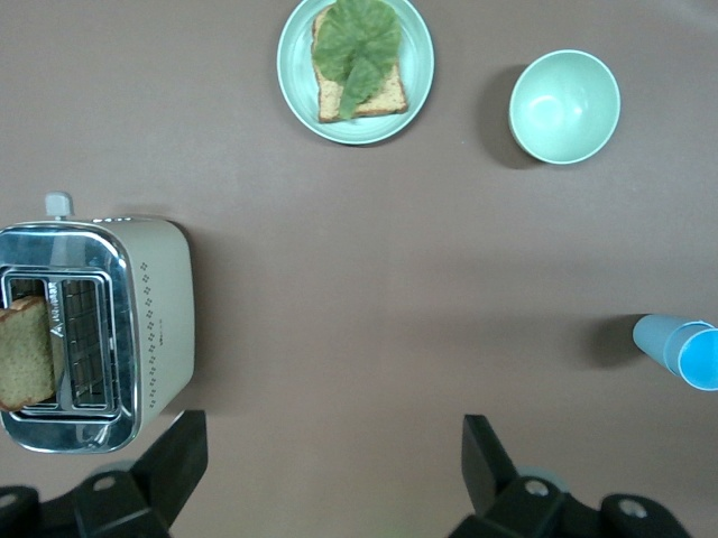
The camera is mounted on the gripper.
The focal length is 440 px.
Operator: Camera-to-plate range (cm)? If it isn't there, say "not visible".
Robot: About 56.5 cm from the camera.
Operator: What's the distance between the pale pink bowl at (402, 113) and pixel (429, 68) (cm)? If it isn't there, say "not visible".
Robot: not visible
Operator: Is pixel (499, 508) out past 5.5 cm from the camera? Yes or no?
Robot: yes
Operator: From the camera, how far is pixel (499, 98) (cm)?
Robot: The camera is 58.1 cm from pixel (499, 98).
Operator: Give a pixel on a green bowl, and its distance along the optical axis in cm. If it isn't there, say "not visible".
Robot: (563, 107), 56.8 cm
